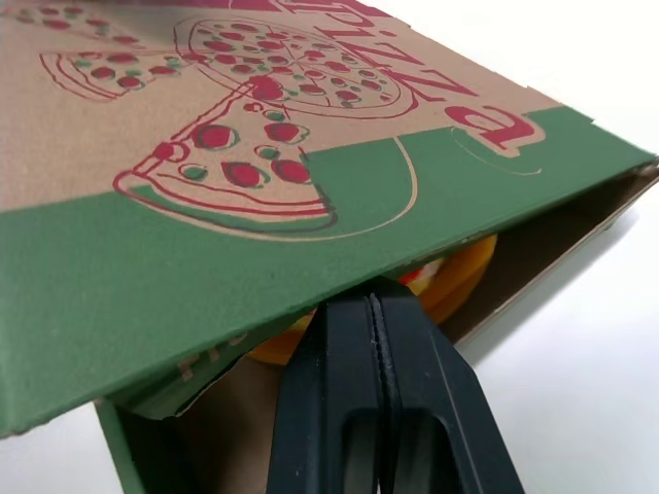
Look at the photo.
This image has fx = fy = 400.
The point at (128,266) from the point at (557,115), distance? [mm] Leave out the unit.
174
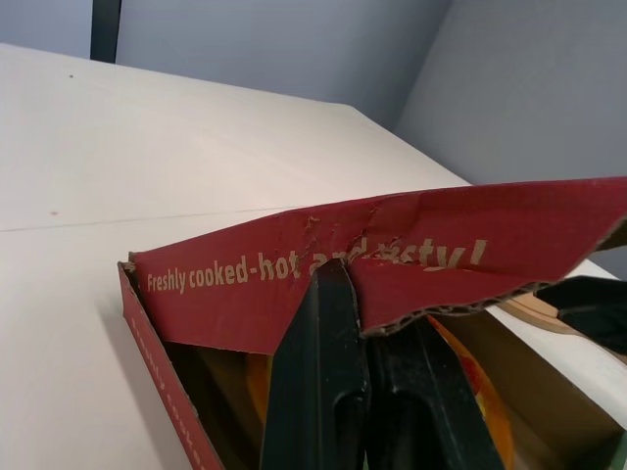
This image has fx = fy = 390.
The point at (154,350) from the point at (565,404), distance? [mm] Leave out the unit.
245
